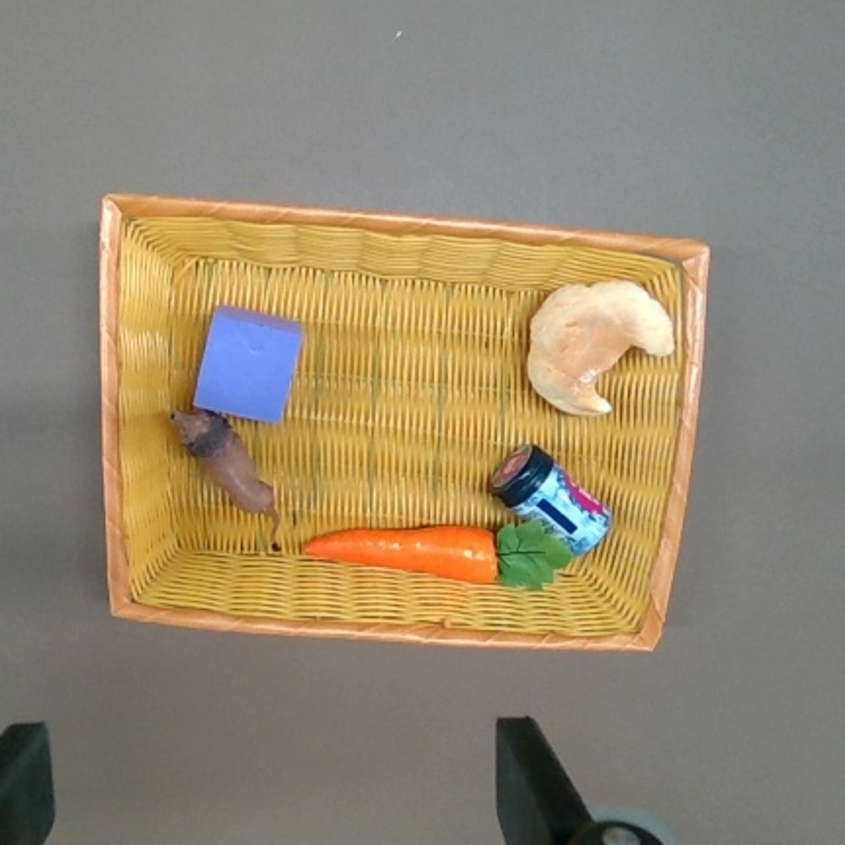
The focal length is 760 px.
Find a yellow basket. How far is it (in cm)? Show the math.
Position in the image: (118, 411)
Endpoints: (102, 407), (693, 451)
Size in the image = √((693 - 102)² + (451 - 407)²) = 593 px
Actual size ≈ 39.5 cm
Distance from the camera = focal length · actual size / size in the image = 760 · 39.5 / 593 = 50.6 cm
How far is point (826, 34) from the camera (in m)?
0.520
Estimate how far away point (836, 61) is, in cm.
52.3
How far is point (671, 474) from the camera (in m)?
0.518
